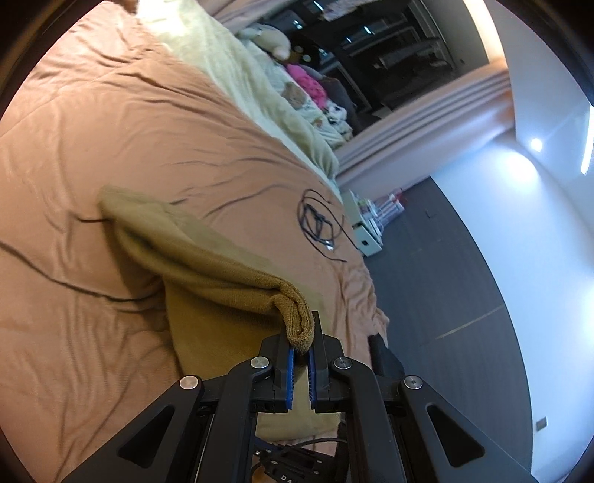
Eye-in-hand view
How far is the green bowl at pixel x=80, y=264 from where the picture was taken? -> I can't tell, because I don't see any green bowl.
What distance separates the pale blanket at pixel x=253, y=78 from the camera? -> 0.78 meters.
